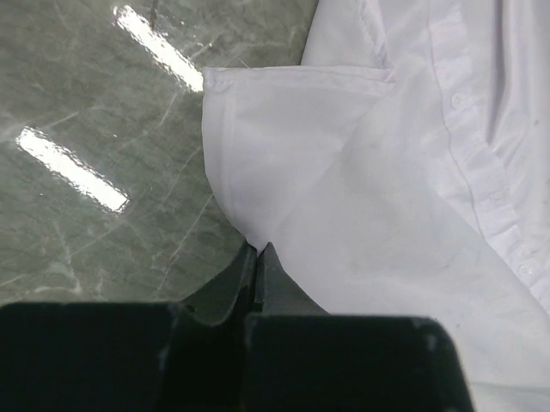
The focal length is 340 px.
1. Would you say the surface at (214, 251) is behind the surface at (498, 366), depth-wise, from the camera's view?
No.
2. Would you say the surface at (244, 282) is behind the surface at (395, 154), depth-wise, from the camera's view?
No.
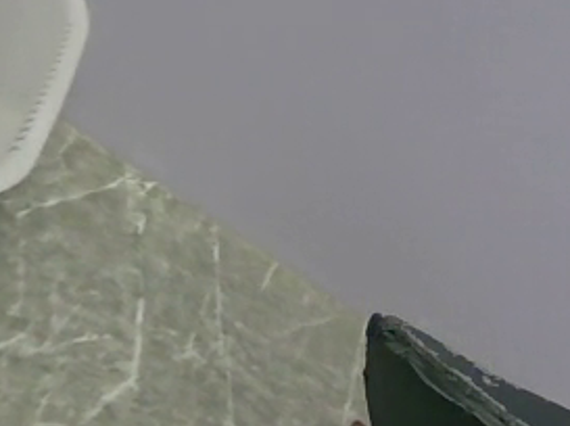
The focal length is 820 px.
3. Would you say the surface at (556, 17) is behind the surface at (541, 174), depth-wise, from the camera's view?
No.
